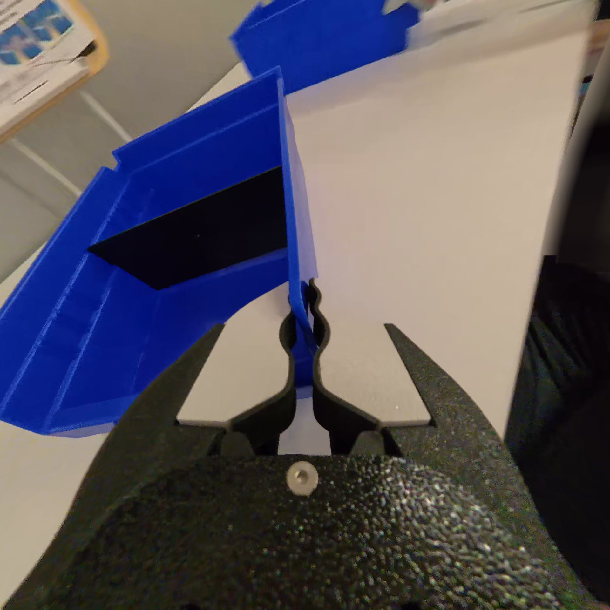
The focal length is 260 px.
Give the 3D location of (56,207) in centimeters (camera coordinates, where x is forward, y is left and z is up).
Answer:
(52.0, 50.6, 19.9)

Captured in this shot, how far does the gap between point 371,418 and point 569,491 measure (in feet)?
0.78

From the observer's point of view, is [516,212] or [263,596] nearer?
[263,596]

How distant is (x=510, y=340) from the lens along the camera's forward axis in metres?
0.15

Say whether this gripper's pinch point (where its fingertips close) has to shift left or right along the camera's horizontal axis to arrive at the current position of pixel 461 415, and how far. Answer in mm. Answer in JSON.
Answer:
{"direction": "right", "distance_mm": 40}

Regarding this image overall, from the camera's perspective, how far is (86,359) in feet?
0.66

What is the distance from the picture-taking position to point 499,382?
0.477 ft

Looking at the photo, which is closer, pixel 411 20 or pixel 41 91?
pixel 411 20

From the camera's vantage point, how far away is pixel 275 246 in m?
0.24

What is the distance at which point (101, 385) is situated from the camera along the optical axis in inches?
8.12

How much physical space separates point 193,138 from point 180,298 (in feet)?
0.58

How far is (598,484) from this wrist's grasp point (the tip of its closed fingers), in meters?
0.24

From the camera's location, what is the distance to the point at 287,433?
0.556 feet

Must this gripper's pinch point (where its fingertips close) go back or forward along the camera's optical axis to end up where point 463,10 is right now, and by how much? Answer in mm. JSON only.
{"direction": "forward", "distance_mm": 269}

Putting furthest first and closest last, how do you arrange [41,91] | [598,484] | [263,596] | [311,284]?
[41,91] → [598,484] → [311,284] → [263,596]

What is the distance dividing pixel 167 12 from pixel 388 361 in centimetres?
90.9

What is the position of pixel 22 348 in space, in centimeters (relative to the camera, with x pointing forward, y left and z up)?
(17.2, 19.0, -2.9)

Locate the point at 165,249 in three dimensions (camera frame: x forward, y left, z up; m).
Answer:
(0.233, 0.127, 0.051)

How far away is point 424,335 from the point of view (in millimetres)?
173

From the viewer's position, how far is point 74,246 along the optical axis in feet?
0.73

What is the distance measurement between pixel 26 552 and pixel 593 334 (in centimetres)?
48.5

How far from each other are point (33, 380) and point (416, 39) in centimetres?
64.9

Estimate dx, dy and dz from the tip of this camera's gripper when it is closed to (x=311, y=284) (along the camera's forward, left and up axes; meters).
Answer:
(-0.021, -0.003, 0.000)

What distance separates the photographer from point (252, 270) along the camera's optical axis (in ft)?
0.81

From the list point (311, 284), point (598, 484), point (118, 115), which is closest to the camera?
point (311, 284)

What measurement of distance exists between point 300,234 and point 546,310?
27.5 centimetres

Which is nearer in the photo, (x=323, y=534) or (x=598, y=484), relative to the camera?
(x=323, y=534)
